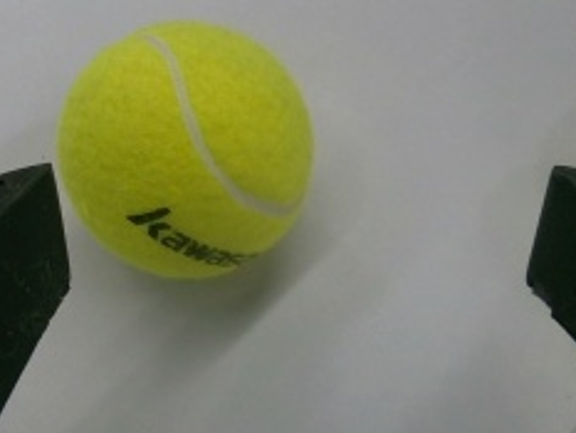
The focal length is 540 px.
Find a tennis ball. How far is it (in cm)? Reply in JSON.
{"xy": [186, 132], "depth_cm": 11.4}
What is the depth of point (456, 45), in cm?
21.4
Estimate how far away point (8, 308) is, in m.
0.078
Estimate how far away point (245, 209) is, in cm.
12.2
